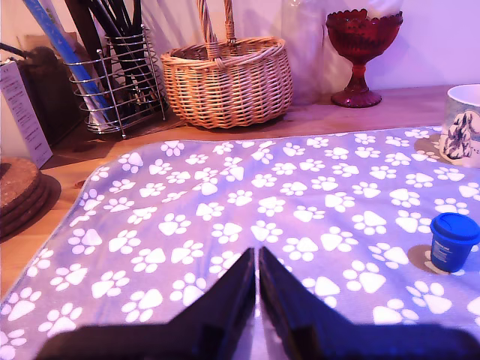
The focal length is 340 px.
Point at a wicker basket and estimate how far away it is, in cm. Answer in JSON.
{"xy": [229, 79], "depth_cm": 51.5}
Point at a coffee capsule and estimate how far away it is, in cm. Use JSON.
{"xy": [451, 240], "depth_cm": 26.5}
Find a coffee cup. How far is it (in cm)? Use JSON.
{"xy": [465, 124], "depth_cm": 39.7}
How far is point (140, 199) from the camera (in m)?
0.419
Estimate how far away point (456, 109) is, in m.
0.400
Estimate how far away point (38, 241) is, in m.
0.366
